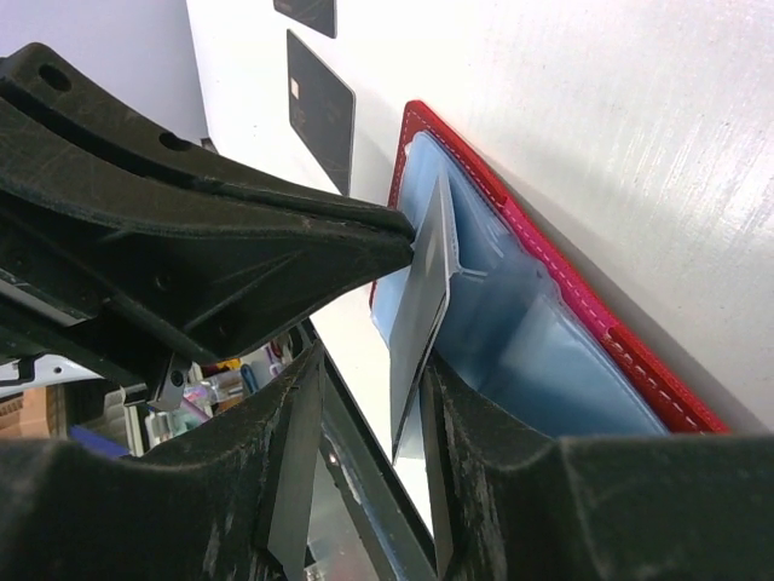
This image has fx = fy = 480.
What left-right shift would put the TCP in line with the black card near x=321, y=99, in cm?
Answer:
Left 2.7 cm.
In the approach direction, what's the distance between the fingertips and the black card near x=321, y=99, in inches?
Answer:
5.5 in.
